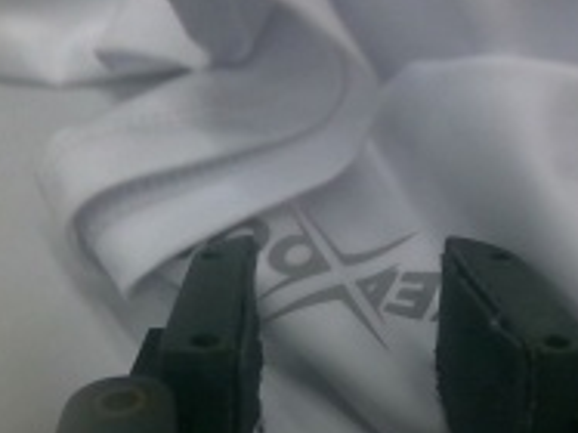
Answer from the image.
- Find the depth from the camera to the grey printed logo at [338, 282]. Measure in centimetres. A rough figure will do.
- 11 cm
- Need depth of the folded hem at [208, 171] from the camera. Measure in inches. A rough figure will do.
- 5 in
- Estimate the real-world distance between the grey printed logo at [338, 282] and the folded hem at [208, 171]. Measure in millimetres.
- 34 mm
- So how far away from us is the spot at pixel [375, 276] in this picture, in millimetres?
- 113 mm
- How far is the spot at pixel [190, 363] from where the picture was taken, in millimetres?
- 73 mm
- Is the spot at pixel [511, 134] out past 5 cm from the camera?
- yes
